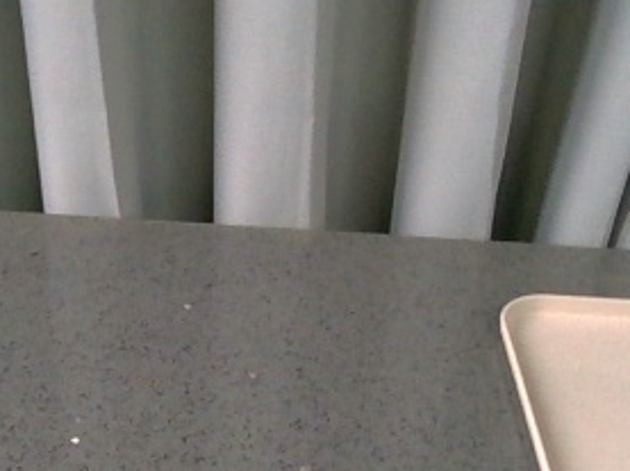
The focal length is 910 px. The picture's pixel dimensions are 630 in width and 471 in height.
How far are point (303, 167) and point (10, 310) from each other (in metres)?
0.224

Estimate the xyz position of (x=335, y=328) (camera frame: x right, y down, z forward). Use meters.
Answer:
(0.011, 0.057, 0.553)

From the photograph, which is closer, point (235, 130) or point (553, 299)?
point (553, 299)

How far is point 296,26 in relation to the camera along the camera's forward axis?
58.0cm

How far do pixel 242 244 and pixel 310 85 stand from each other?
12.1 cm

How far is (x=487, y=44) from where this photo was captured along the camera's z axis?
0.592 meters

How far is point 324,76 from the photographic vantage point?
0.605 meters

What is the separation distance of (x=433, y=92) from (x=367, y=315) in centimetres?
15.6

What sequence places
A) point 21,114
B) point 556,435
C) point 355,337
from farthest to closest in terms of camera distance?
point 21,114, point 355,337, point 556,435

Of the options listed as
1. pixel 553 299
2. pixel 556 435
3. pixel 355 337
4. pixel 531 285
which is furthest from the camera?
pixel 531 285

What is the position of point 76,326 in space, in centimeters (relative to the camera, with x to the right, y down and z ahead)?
(-14.4, 5.5, 53.4)

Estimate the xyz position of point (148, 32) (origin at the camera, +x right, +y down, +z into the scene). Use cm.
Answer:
(-11.2, -13.5, 61.2)

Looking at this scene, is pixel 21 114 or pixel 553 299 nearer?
pixel 553 299

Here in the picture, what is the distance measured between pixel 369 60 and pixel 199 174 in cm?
15.2

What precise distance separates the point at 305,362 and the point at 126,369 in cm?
10.2

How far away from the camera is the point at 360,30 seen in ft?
2.012

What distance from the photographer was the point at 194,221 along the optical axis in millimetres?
705

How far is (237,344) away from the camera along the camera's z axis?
53.0cm

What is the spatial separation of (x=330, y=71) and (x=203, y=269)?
0.154m

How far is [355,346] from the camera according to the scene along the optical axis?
537mm

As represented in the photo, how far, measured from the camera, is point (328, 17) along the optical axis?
23.00 inches

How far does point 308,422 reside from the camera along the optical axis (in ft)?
1.538
